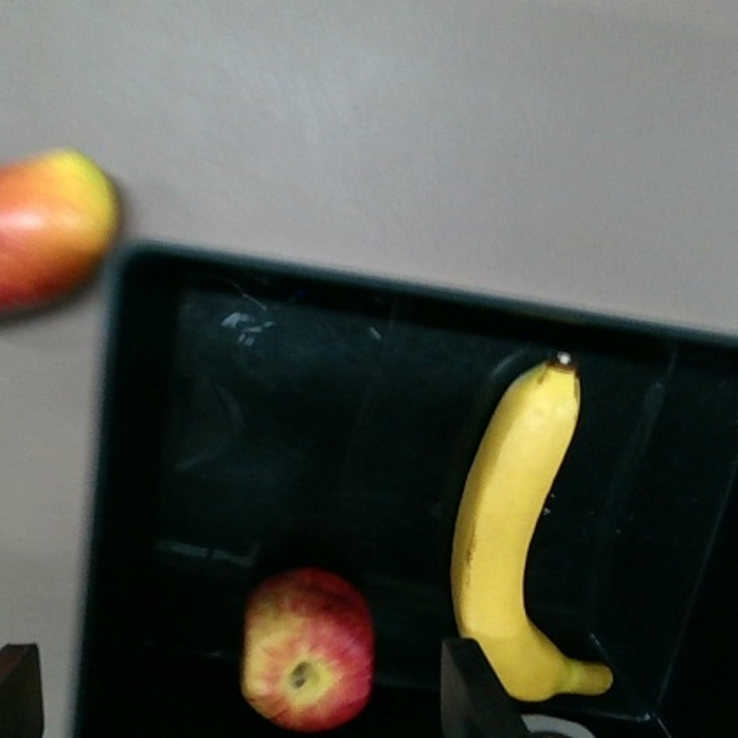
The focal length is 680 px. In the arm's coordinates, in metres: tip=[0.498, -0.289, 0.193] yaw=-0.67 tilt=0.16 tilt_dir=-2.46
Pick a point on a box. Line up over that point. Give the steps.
Box: pixel (296, 413)
Where the gripper would land: (281, 425)
Offset right in the image ~ 0.008 m
Offset up in the image ~ 0.006 m
Image right, in the arm's axes = (cos(yaw), sin(yaw)) = (cos(-0.67), sin(-0.67)) = (0.784, -0.621)
Image up, in the arm's axes = (-sin(yaw), cos(yaw)) = (0.621, 0.784)
Move = offset right * image right + offset up * image up = 0.008 * (0.784, -0.621) + 0.006 * (0.621, 0.784) = (0.010, 0.000) m
Goal = tip + move = (0.498, -0.289) + (0.010, 0.000) = (0.508, -0.289) m
Distance to move = sqrt(0.010**2 + 0.000**2) = 0.010 m
Already lined up (within 0.02 m)? 0.010 < 0.02, so yes
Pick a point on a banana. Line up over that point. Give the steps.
Banana: pixel (526, 440)
Where the gripper would land: (281, 425)
Offset right in the image ~ 0.118 m
Offset up in the image ~ 0.001 m
Image right, in the arm's axes = (cos(yaw), sin(yaw)) = (cos(-0.67), sin(-0.67)) = (0.784, -0.621)
Image up, in the arm's axes = (-sin(yaw), cos(yaw)) = (0.621, 0.784)
Move = offset right * image right + offset up * image up = 0.118 * (0.784, -0.621) + 0.001 * (0.621, 0.784) = (0.093, -0.072) m
Goal = tip + move = (0.498, -0.289) + (0.093, -0.072) = (0.591, -0.361) m
Distance to move = sqrt(0.093**2 + (-0.072)**2) = 0.118 m
Already lined up (within 0.02 m)? 0.118 >= 0.02, so no
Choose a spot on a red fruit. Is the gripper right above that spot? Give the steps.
Red fruit: pixel (308, 621)
Where the gripper would land: (281, 425)
Offset right in the image ~ 0.014 m
Offset up in the image ~ -0.080 m
Image right, in the arm's axes = (cos(yaw), sin(yaw)) = (cos(-0.67), sin(-0.67)) = (0.784, -0.621)
Image up, in the arm's axes = (-sin(yaw), cos(yaw)) = (0.621, 0.784)
Move = offset right * image right + offset up * image up = 0.014 * (0.784, -0.621) + (-0.080) * (0.621, 0.784) = (-0.039, -0.071) m
Goal = tip + move = (0.498, -0.289) + (-0.039, -0.071) = (0.459, -0.360) m
Distance to move = sqrt((-0.039)**2 + (-0.071)**2) = 0.081 m
Lined up (within 0.02 m)? 0.081 >= 0.02, so no
